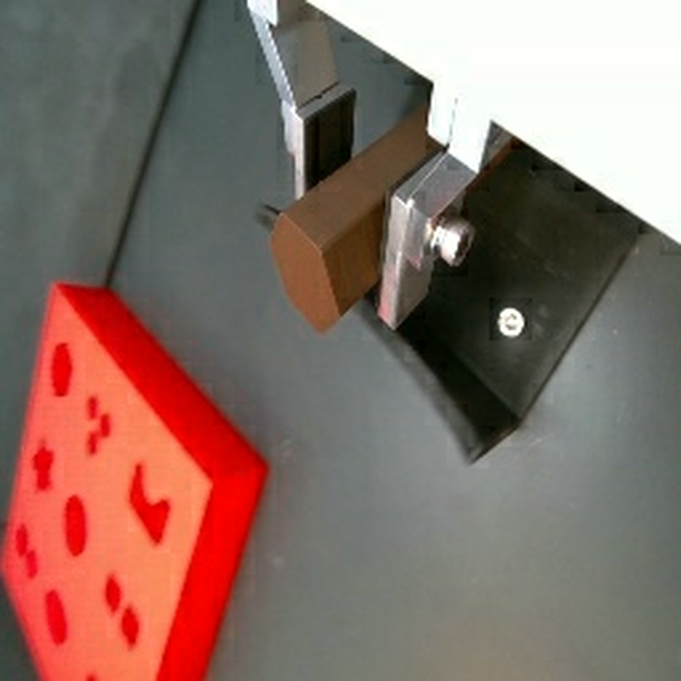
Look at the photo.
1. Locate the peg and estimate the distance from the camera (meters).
(x=341, y=235), 0.118 m
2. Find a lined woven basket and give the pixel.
not visible
